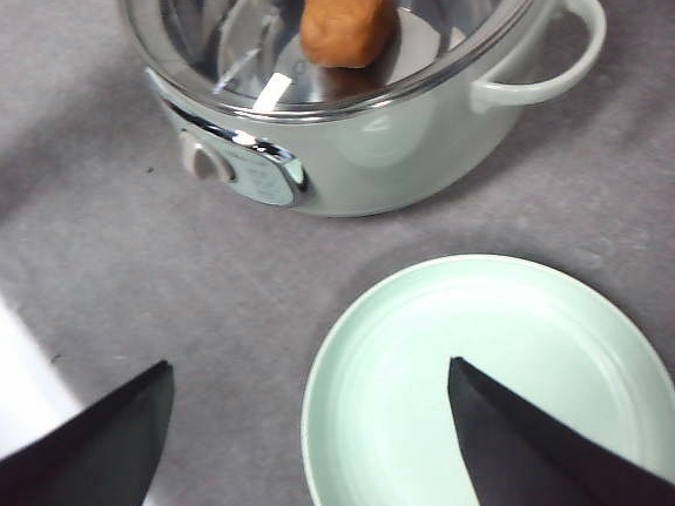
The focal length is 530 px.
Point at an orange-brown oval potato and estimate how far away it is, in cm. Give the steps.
Pixel: (348, 25)
Edge pixels: (302, 18), (395, 18)
Size in pixels = 395 − 302 = 93 px
Real size ≈ 6.0 cm
Depth = focal length × real size / size in pixels = 530 × 6.0 / 93 = 34.2 cm
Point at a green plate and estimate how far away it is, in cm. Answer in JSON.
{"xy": [384, 467], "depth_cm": 31.4}
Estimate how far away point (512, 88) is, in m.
0.25
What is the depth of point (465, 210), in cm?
35.9
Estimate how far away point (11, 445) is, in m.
0.37
